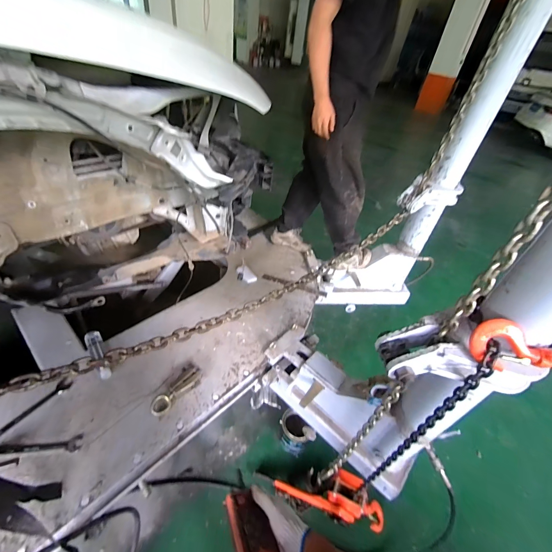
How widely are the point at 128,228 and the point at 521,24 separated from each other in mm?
1561

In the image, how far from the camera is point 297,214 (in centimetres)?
171.5

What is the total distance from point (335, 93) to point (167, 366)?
1.263 metres

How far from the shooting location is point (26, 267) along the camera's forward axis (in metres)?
1.547

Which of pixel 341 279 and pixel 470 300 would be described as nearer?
pixel 470 300

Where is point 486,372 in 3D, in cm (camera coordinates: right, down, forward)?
(41.1, 18.8, 57.7)

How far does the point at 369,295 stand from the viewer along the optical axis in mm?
1805

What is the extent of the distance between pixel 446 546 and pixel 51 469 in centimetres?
152.4

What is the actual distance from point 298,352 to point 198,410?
1.496ft

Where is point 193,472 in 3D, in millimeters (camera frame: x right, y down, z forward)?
(-381, 906, 1365)

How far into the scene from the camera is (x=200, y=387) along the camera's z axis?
1103mm

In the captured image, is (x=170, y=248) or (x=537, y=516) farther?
(x=537, y=516)

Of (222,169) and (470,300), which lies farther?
(222,169)

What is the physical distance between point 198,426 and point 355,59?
4.859 ft

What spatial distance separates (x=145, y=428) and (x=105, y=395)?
0.220 meters

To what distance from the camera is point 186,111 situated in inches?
38.16

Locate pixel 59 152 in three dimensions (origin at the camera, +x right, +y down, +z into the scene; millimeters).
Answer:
(-495, -281, 674)

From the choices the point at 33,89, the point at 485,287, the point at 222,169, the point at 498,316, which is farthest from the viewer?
the point at 222,169

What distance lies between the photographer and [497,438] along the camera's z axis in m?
1.631

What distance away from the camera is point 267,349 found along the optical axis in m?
1.238

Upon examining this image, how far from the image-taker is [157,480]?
130.9cm

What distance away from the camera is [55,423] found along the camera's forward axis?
96.2cm

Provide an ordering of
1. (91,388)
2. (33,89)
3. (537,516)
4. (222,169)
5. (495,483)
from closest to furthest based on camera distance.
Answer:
(33,89) → (222,169) → (91,388) → (537,516) → (495,483)
